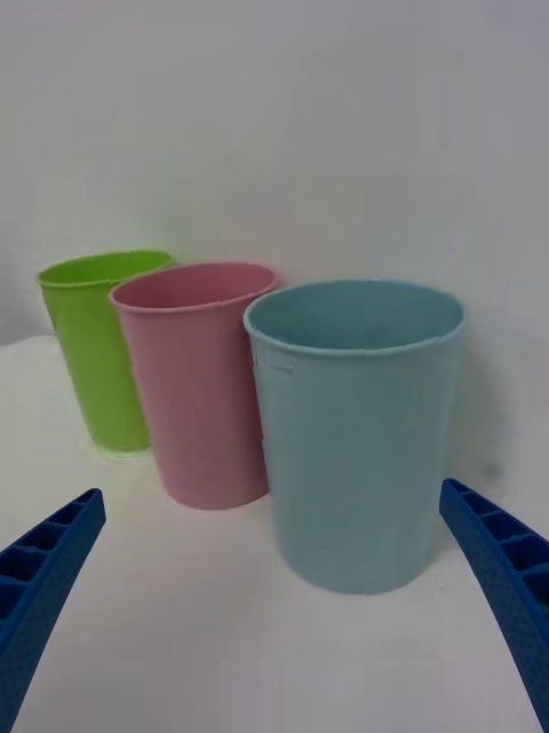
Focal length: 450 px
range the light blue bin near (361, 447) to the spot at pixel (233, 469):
18.4 centimetres
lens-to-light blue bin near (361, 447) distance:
30.1 centimetres
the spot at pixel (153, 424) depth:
45.5 centimetres
